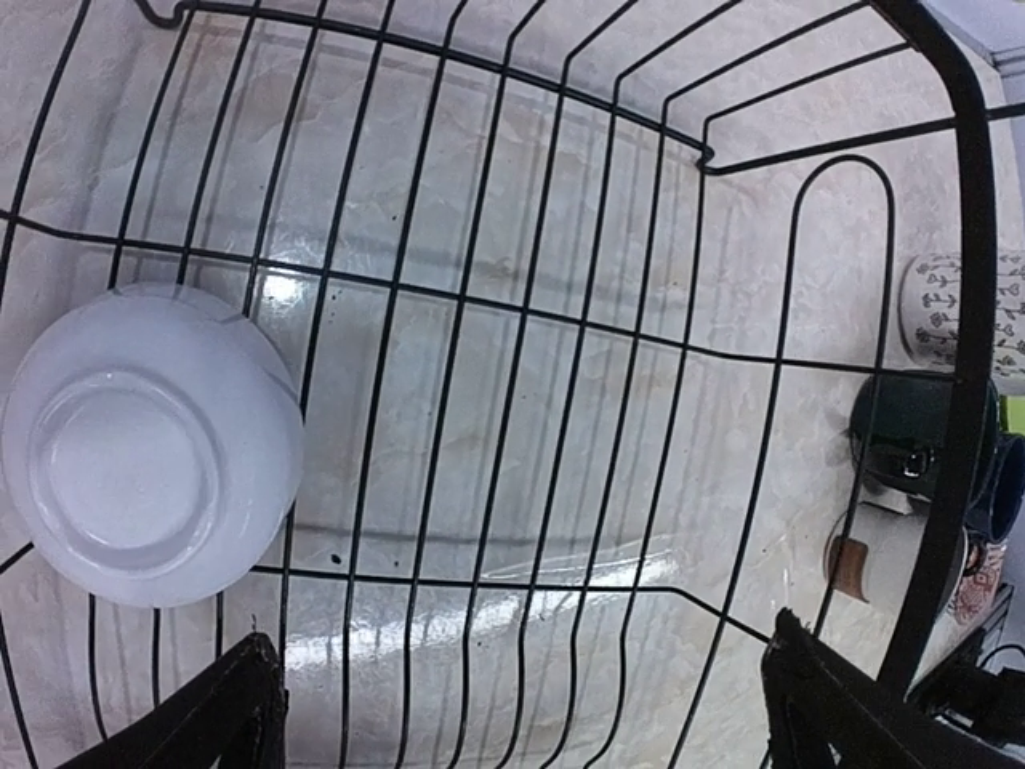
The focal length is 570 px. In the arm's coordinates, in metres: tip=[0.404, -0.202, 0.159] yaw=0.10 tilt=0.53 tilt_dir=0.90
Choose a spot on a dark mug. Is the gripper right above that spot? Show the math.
Dark mug: at (913, 404)
Spot straight below the gripper: (385, 481)
Offset right in the picture ≈ 0.305 m
Offset up in the picture ≈ 0.016 m
Picture right, in the arm's axes = (cos(yaw), sin(yaw)) = (cos(0.10), sin(0.10)) = (0.995, 0.100)
Picture up, in the arm's axes = (-sin(yaw), cos(yaw)) = (-0.100, 0.995)
Move = offset right · picture right + offset up · picture up = 0.305 · (0.995, 0.100) + 0.016 · (-0.100, 0.995) = (0.302, 0.046) m
New position = tip + move = (0.404, -0.202) + (0.302, 0.046) = (0.706, -0.156) m
Length of the move = √(0.302² + 0.046²) = 0.305 m
Lined up (within 0.02 m)? 0.305 ≥ 0.02, so no
